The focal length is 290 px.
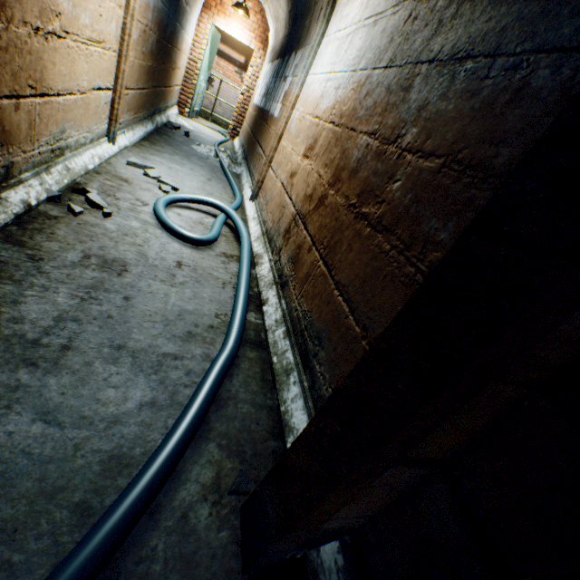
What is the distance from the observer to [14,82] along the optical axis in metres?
1.48

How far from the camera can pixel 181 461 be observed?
106 centimetres

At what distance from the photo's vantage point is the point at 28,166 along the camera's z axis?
5.97ft

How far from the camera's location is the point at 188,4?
5.22 meters

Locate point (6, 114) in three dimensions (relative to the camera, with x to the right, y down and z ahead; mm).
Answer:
(-1457, -902, 1492)

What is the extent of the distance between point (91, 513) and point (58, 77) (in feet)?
7.94

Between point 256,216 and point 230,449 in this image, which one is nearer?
point 230,449

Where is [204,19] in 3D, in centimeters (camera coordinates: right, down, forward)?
(-199, -627, 673)

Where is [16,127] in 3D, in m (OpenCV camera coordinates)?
(-1.51, -0.90, 1.60)

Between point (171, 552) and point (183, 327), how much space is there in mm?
969

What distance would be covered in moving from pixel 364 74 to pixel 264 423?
6.88ft

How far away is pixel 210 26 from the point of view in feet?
22.3

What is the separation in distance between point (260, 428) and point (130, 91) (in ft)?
13.2

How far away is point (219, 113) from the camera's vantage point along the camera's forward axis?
11852 mm

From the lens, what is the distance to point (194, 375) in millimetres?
1387

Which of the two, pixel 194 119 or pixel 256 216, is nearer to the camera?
pixel 256 216

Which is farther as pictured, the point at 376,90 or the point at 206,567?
the point at 376,90

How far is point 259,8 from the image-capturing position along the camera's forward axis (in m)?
6.79

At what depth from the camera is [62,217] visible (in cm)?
190

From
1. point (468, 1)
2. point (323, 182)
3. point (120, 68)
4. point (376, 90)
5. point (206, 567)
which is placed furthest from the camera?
point (120, 68)

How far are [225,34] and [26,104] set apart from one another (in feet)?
39.1

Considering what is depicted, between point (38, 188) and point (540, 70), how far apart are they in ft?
8.47

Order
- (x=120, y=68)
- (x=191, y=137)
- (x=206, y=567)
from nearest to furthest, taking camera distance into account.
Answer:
(x=206, y=567)
(x=120, y=68)
(x=191, y=137)
